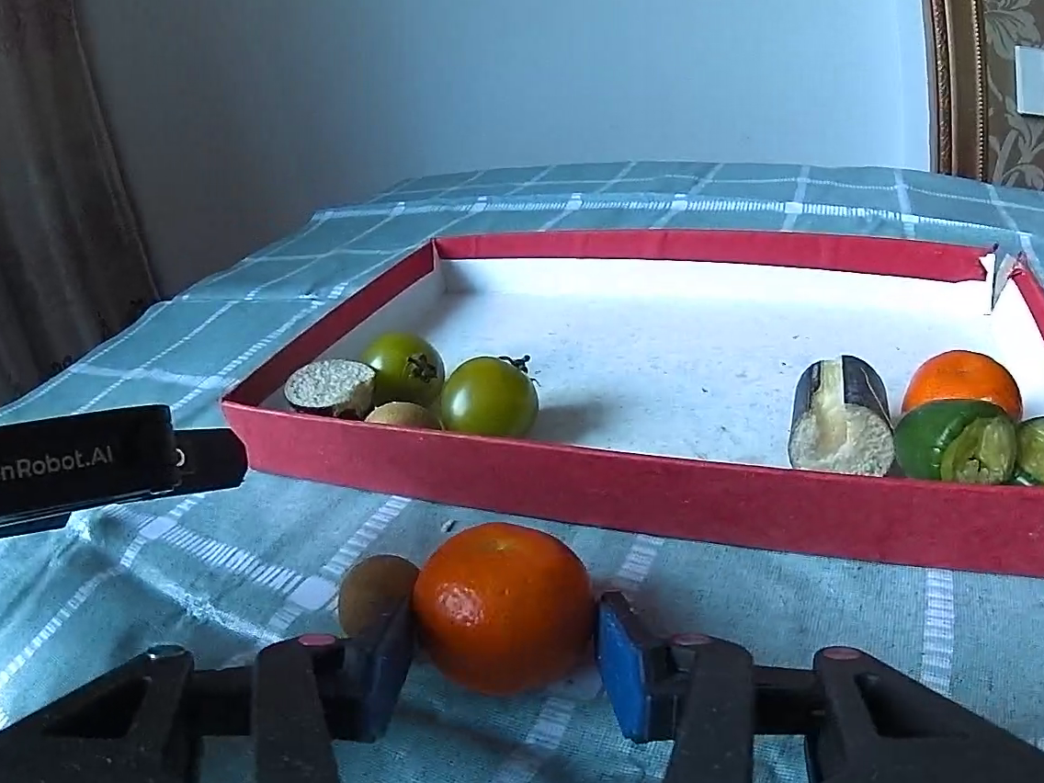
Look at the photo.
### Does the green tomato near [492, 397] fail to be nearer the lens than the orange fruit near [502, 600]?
yes

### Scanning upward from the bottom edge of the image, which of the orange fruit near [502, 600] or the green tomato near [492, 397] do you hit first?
the orange fruit

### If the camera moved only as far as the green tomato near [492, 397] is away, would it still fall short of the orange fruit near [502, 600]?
no

